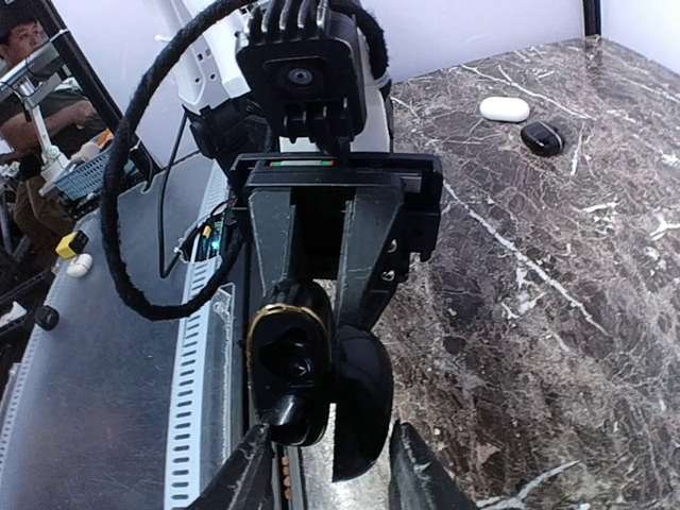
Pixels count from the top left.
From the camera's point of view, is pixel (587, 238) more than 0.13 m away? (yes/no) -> yes
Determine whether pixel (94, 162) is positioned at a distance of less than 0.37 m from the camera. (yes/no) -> no
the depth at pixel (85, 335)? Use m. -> 0.415 m
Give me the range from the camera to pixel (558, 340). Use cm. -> 22.5 cm
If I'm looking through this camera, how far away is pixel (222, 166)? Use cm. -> 46.8 cm
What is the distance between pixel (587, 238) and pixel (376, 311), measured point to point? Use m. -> 0.233 m
